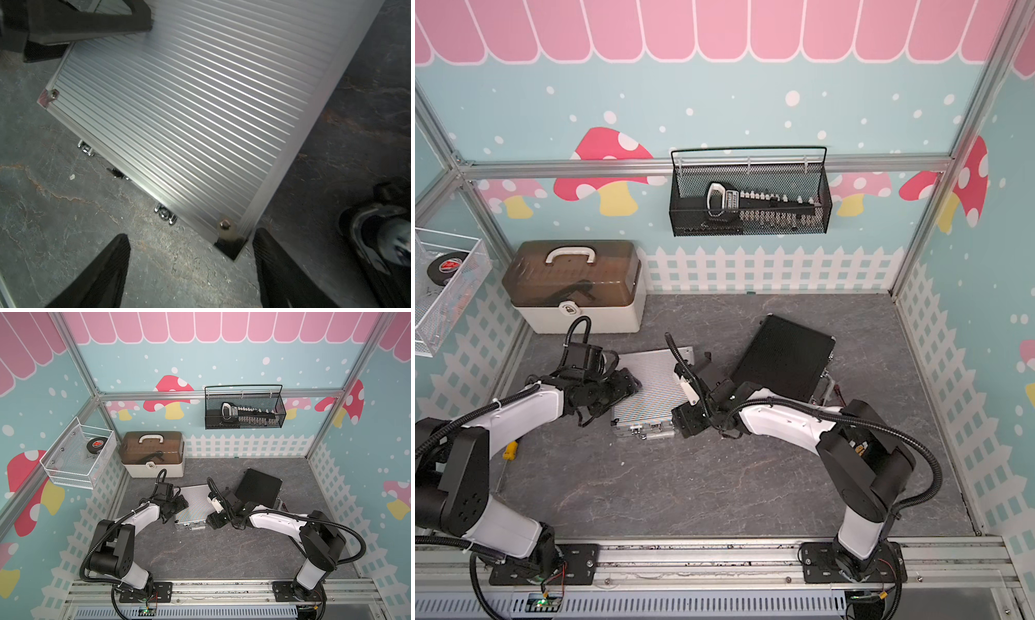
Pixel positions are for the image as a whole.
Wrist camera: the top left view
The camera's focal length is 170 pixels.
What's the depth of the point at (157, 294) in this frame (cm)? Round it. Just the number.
17

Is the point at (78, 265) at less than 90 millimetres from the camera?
no

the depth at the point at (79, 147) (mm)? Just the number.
197

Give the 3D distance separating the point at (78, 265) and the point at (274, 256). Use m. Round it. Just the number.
0.22

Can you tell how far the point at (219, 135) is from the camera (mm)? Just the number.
117

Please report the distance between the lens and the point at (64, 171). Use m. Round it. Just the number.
0.20

